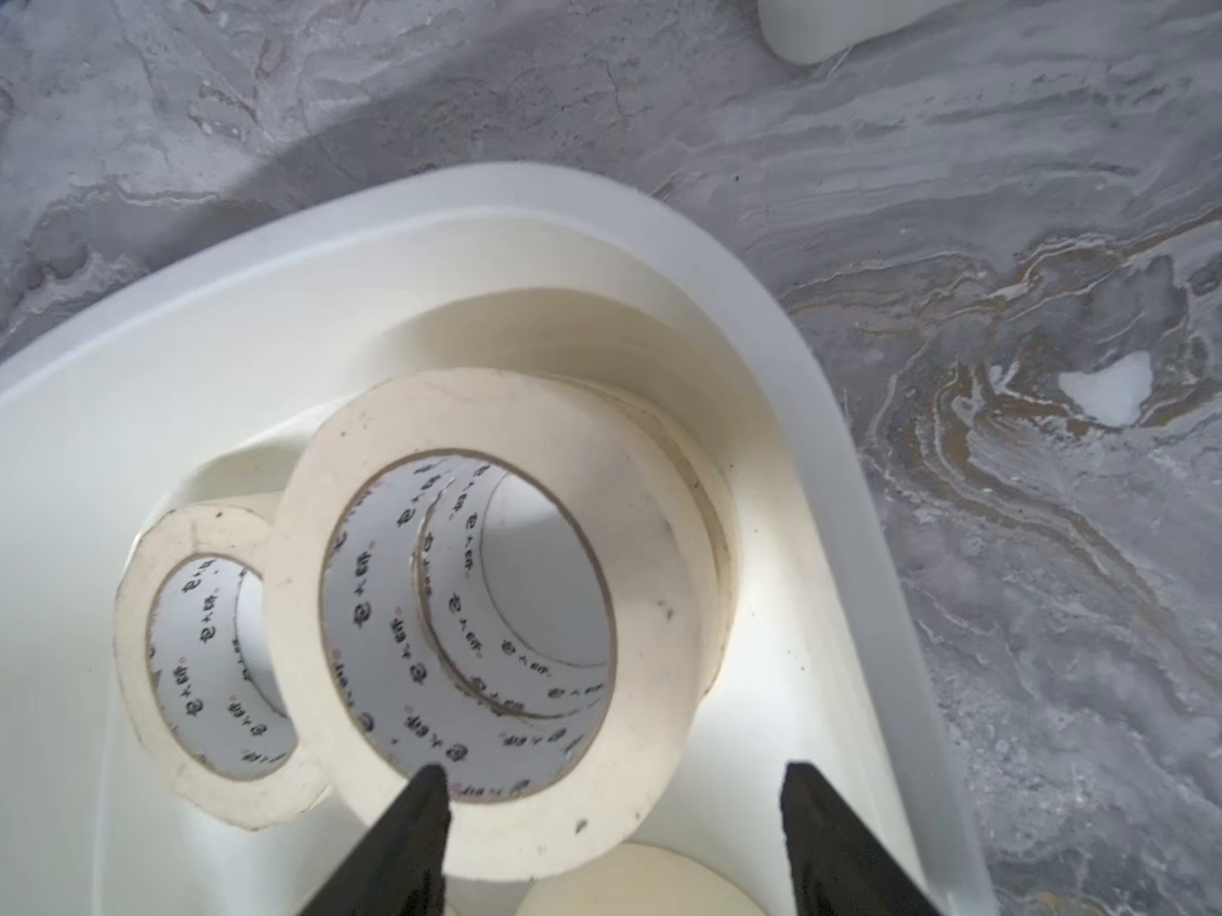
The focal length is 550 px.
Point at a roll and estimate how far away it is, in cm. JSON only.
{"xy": [193, 664], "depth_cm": 23.3}
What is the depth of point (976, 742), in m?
0.170
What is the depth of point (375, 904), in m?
0.068
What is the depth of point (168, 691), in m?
0.223
